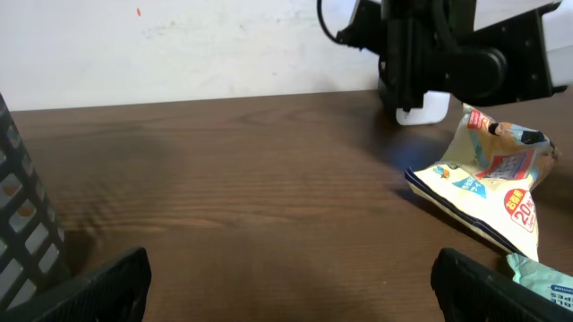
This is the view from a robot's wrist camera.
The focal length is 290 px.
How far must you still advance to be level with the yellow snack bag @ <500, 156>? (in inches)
9.1 in

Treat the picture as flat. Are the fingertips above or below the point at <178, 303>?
Above

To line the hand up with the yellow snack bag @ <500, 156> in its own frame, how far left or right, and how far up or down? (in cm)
Right 24.4 cm, down 6.9 cm

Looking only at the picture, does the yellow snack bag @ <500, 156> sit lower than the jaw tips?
No

